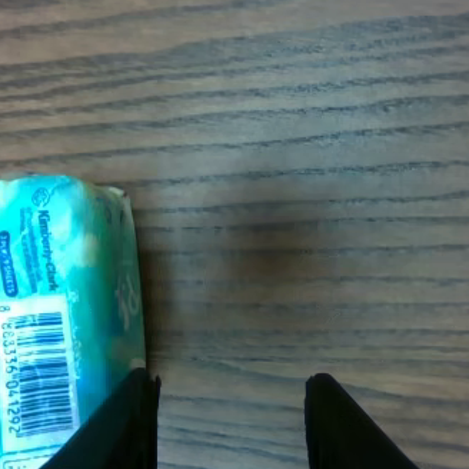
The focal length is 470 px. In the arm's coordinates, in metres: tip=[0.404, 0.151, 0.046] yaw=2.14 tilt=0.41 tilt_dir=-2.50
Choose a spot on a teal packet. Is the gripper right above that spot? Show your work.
Teal packet: at (53, 279)
Going straight down, the gripper lands at: (250, 331)
Gap right in the picture ≈ -0.041 m
Gap up in the picture ≈ 0.023 m
Picture right, in the arm's axes = (cos(yaw), sin(yaw)) = (cos(2.14), sin(2.14)) = (-0.539, 0.842)
Picture up, in the arm's axes = (-sin(yaw), cos(yaw)) = (-0.842, -0.539)
Move = gap right × picture right + gap up × picture up = -0.041 × (-0.539, 0.842) + 0.023 × (-0.842, -0.539) = (0.003, -0.047) m
Goal = tip + move = (0.404, 0.151) + (0.003, -0.047) = (0.407, 0.104) m
Distance to move = √(0.003² + (-0.047)²) = 0.047 m
Lined up (within 0.02 m)? 0.047 ≥ 0.02, so no
